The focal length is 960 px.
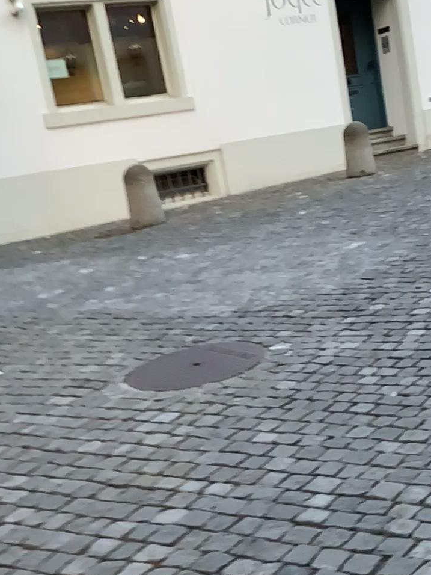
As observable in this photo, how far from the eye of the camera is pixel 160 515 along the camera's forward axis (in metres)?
3.30

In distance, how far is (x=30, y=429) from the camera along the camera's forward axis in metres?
4.52

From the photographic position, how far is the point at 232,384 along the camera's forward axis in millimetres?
4514

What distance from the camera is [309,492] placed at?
10.5ft

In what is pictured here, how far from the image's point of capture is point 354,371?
14.2 ft

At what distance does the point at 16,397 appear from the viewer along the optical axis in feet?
16.6

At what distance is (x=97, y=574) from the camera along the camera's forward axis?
9.70 feet

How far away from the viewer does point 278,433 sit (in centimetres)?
378
